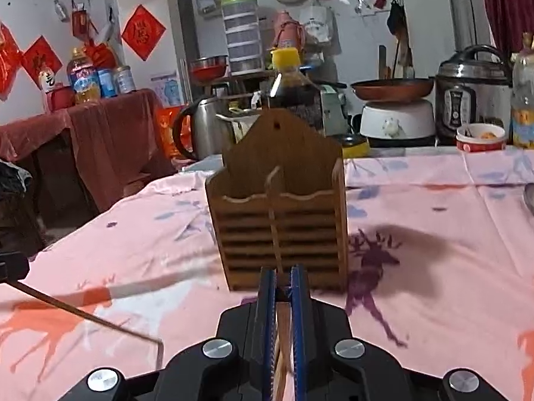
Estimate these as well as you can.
1. How wide does the slatted wooden utensil holder measure? Use cm. Roughly is fine.
about 15 centimeters
